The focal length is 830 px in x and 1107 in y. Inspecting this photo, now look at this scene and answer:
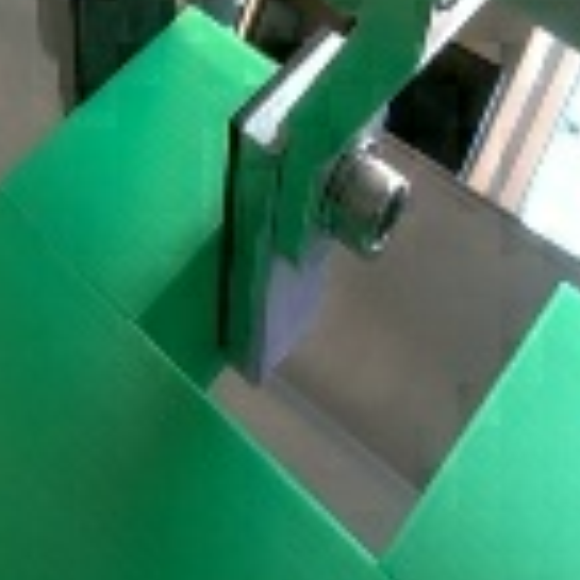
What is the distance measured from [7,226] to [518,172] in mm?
532

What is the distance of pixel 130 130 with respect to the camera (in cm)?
13.0

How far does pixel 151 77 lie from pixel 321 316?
1.497 feet

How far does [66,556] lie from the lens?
0.310 ft

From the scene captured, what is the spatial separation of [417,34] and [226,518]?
0.05 metres

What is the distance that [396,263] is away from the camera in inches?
22.97

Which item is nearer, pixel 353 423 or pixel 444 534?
pixel 444 534

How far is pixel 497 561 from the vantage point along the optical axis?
101 millimetres

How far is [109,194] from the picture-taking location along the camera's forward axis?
12.4 cm

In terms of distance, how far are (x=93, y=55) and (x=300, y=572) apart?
0.07 meters

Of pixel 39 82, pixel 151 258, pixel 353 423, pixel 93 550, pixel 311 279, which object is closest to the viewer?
pixel 93 550

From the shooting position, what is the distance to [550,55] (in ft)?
2.02

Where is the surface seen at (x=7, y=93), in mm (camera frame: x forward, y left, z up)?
(438, 151, 80)

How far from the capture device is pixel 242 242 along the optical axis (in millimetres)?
123

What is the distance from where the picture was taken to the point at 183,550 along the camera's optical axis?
0.10m

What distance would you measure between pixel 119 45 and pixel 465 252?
457mm

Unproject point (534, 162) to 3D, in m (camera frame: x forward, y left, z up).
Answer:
(0.608, -0.162, 0.062)

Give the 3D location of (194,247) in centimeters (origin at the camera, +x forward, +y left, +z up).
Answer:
(12.1, 1.4, 0.5)

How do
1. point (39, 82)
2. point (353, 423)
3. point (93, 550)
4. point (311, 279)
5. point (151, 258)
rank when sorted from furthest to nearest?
point (353, 423), point (39, 82), point (311, 279), point (151, 258), point (93, 550)

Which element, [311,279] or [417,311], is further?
[417,311]

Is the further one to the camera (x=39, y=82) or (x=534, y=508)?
(x=39, y=82)

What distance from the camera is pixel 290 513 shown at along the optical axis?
10.1 centimetres
